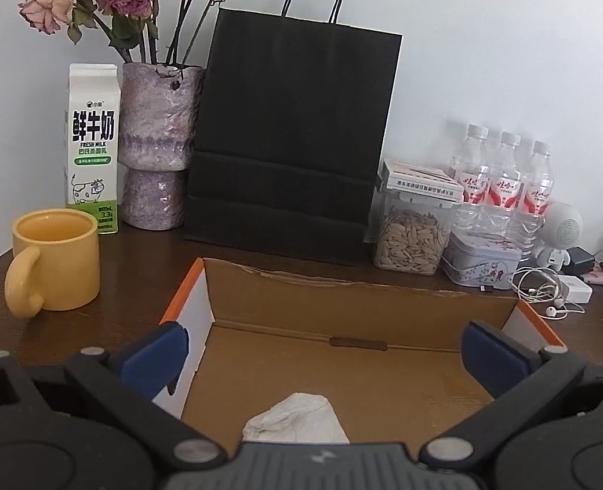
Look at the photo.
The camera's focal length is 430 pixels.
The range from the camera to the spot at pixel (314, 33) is 0.524 m.
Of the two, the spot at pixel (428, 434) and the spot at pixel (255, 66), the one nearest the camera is the spot at pixel (428, 434).
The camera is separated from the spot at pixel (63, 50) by 0.620 m.
